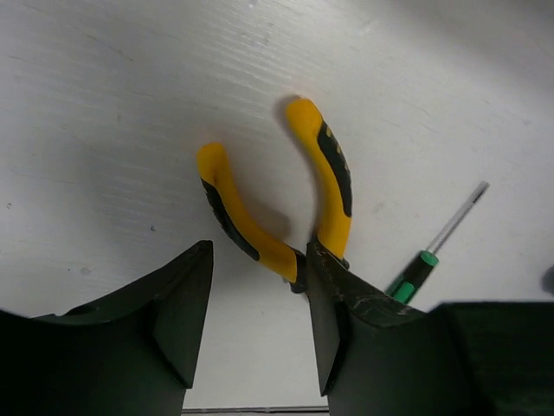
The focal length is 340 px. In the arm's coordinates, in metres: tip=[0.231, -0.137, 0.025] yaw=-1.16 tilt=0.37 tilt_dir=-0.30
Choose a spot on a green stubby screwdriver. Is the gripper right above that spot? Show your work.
Green stubby screwdriver: at (404, 286)
Spot straight below the gripper: (257, 247)
Error right in the picture ≈ 0.089 m
Error up in the picture ≈ -0.053 m
Picture right, in the arm's axes = (cos(yaw), sin(yaw)) = (cos(-1.16), sin(-1.16)) = (0.399, -0.917)
Picture up, in the arm's axes = (-sin(yaw), cos(yaw)) = (0.917, 0.399)
Move = error right × picture right + error up × picture up = 0.089 × (0.399, -0.917) + (-0.053) × (0.917, 0.399) = (-0.013, -0.103) m
Goal = tip + move = (0.231, -0.137) + (-0.013, -0.103) = (0.218, -0.240) m
Distance to move = √((-0.013)² + (-0.103)²) = 0.104 m
Lined up (within 0.02 m)? 0.104 ≥ 0.02, so no
